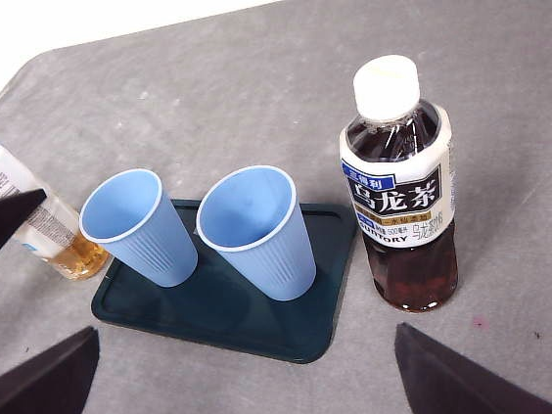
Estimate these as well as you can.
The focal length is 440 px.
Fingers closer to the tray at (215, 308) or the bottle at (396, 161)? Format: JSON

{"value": "bottle"}

